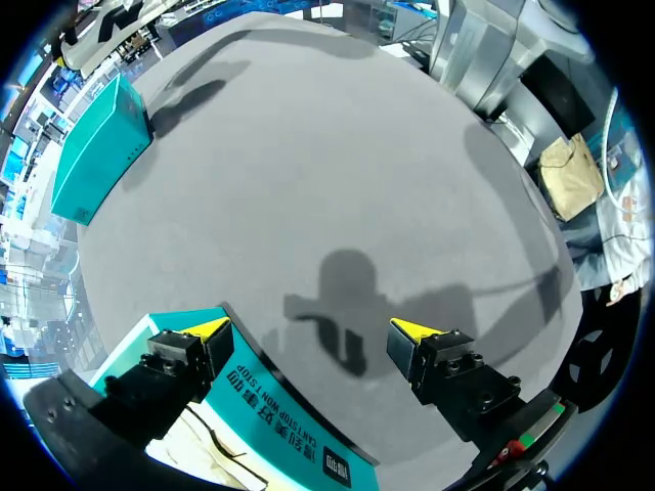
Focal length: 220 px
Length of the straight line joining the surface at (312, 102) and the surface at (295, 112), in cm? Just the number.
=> 3.8
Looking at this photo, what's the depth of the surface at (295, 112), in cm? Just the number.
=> 32.8
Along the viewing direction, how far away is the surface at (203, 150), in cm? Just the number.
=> 32.2
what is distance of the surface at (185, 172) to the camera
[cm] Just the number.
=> 31.5
